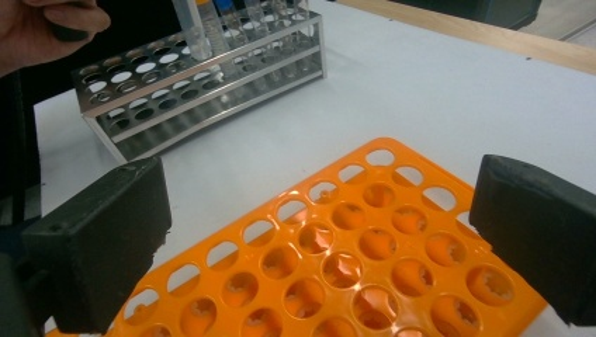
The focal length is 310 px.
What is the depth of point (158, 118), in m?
0.283
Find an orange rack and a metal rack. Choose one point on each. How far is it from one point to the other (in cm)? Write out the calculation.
Orange rack: pixel (356, 259), depth ≈ 14.9 cm
Metal rack: pixel (175, 104), depth ≈ 29.1 cm
Offset in the image plane ≈ 18.0 cm
Depth offset = 29.1 - 14.9 = 14.2 cm
Straight-line distance = sqrt(offset in the image plane^2 + depth offset^2) = sqrt(18.0^2 + 14.2^2) = 22.9 cm
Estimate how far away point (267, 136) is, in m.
0.304
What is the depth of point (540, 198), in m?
0.064
